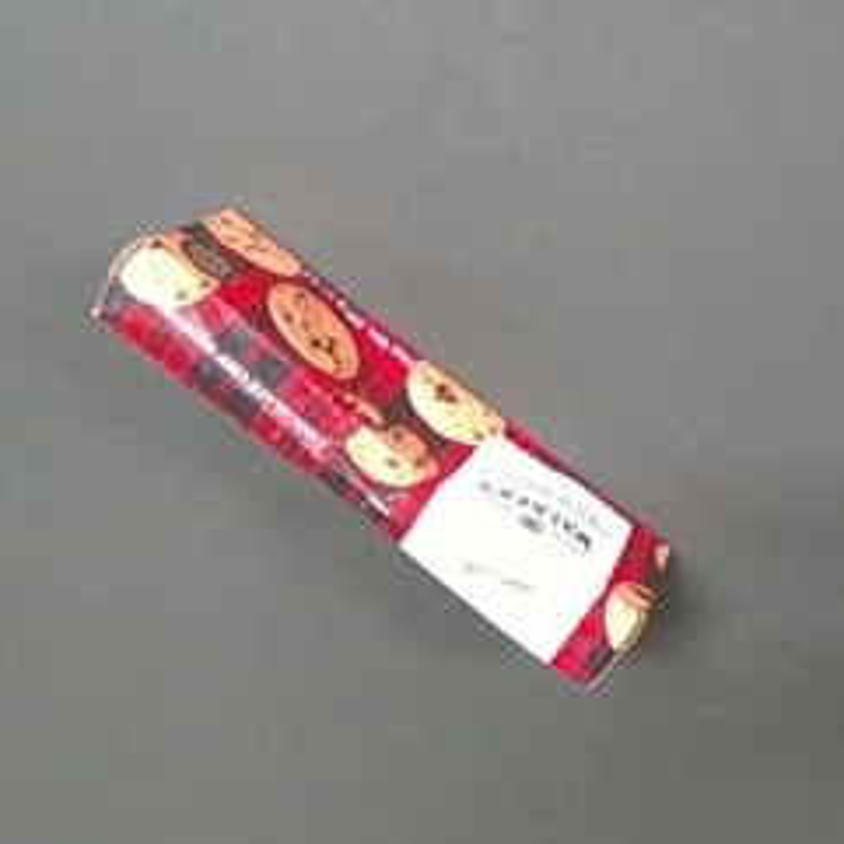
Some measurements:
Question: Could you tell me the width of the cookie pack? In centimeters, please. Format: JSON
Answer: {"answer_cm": 6.6}

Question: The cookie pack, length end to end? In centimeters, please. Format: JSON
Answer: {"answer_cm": 24.3}

